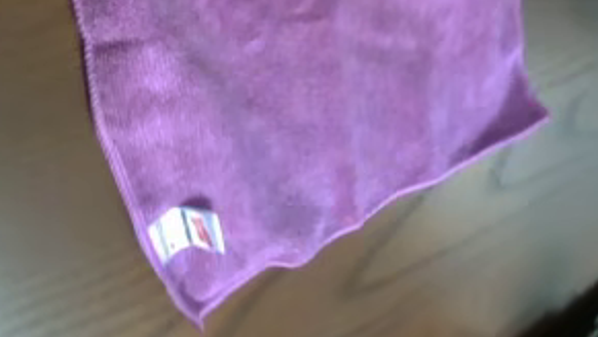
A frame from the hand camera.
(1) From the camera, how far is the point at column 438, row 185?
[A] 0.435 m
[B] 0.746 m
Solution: A
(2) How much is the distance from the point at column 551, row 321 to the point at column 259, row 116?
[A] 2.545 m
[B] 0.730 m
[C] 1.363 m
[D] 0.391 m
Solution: D
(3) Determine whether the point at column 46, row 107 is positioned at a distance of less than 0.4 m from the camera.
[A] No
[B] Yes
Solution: B
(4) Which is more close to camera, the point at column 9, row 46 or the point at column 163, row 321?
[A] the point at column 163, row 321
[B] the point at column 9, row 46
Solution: B
